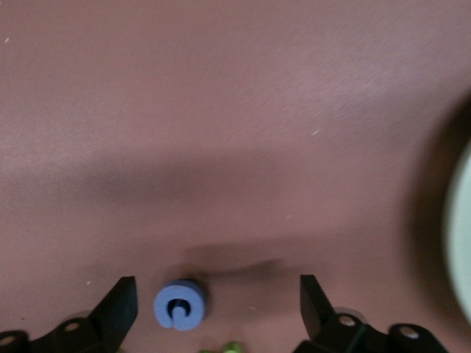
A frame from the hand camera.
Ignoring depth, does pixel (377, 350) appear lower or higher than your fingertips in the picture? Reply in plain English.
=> In the picture, pixel (377, 350) appears lower than the fingertips.
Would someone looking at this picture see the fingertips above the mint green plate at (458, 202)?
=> No.
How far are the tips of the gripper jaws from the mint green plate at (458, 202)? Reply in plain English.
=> About 13.2 centimeters straight-line.
